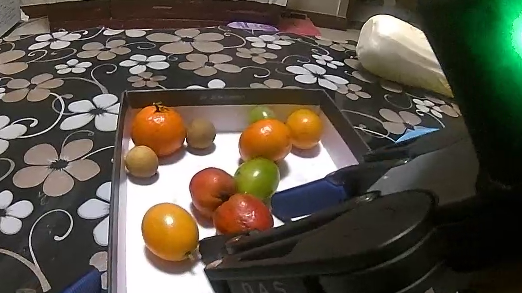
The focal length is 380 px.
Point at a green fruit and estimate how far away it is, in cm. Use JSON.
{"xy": [257, 176], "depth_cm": 24.7}
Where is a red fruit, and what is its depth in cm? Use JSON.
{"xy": [212, 187], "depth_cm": 23.5}
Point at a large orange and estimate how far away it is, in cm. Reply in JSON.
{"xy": [160, 128], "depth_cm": 27.7}
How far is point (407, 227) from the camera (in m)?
0.090
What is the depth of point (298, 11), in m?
2.059
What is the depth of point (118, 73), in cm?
41.0
